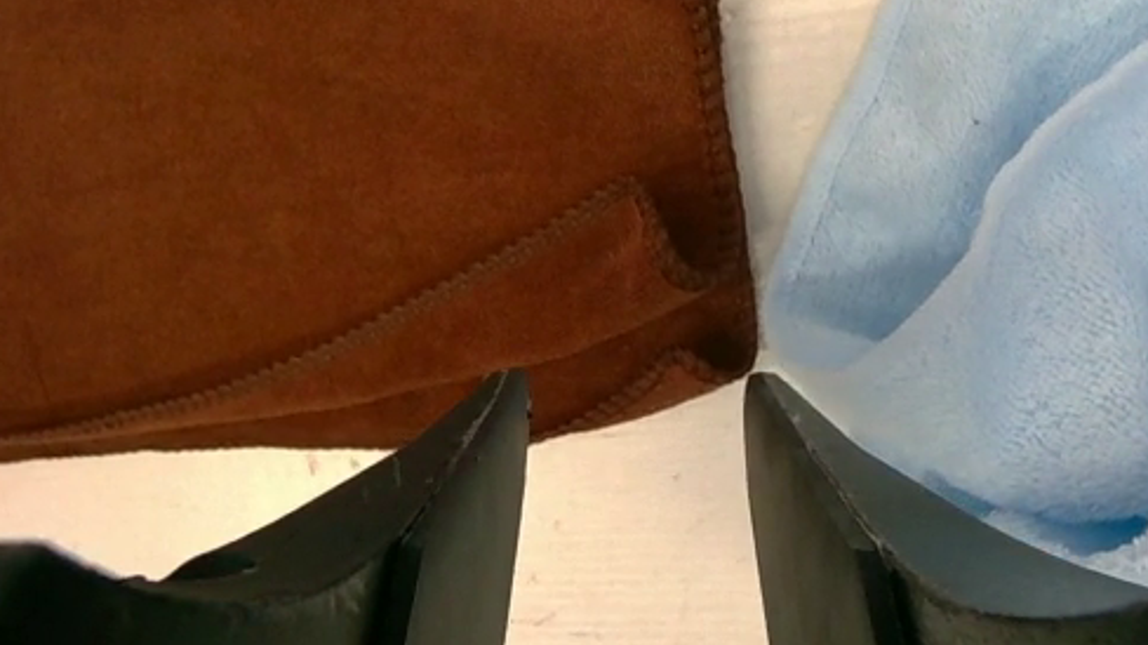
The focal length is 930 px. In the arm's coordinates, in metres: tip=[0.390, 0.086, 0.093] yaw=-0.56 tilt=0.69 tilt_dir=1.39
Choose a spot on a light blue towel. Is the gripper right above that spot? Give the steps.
Light blue towel: pixel (1076, 274)
Spot straight below the gripper: (727, 289)
Error right in the picture ≈ 0.071 m
Error up in the picture ≈ 0.013 m
Picture right, in the arm's axes = (cos(yaw), sin(yaw)) = (cos(-0.56), sin(-0.56)) = (0.847, -0.531)
Picture up, in the arm's axes = (-sin(yaw), cos(yaw)) = (0.531, 0.847)
Move = error right × picture right + error up × picture up = 0.071 × (0.847, -0.531) + 0.013 × (0.531, 0.847) = (0.067, -0.027) m
Goal = tip + move = (0.390, 0.086) + (0.067, -0.027) = (0.457, 0.059) m
Length of the move = √(0.067² + (-0.027)²) = 0.072 m
Lined up (within 0.02 m)? 0.072 ≥ 0.02, so no
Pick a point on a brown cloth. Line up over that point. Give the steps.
Brown cloth: pixel (276, 173)
Spot straight below the gripper: (727, 289)
Error right in the picture ≈ -0.125 m
Error up in the picture ≈ 0.022 m
Picture right, in the arm's axes = (cos(yaw), sin(yaw)) = (cos(-0.56), sin(-0.56)) = (0.847, -0.531)
Picture up, in the arm's axes = (-sin(yaw), cos(yaw)) = (0.531, 0.847)
Move = error right × picture right + error up × picture up = -0.125 × (0.847, -0.531) + 0.022 × (0.531, 0.847) = (-0.094, 0.085) m
Goal = tip + move = (0.390, 0.086) + (-0.094, 0.085) = (0.296, 0.171) m
Length of the move = √((-0.094)² + 0.085²) = 0.127 m
Lined up before the move (within 0.02 m)? 0.127 ≥ 0.02, so no
